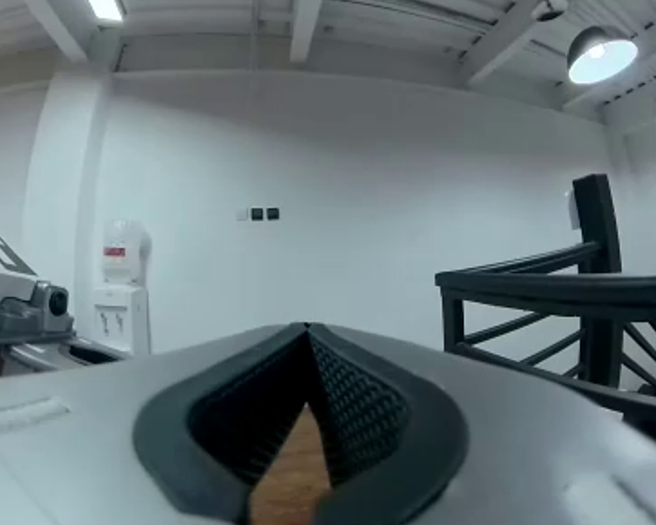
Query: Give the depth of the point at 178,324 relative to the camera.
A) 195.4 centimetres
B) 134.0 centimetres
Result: A
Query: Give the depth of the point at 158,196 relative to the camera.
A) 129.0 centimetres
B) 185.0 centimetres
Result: B
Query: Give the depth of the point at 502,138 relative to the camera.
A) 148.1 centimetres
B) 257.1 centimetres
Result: B
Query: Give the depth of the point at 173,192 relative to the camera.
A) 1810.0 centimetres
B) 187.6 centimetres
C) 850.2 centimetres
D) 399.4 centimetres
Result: B
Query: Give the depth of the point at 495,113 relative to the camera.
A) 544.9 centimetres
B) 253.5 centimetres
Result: B
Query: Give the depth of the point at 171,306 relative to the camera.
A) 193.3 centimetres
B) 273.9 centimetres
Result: A
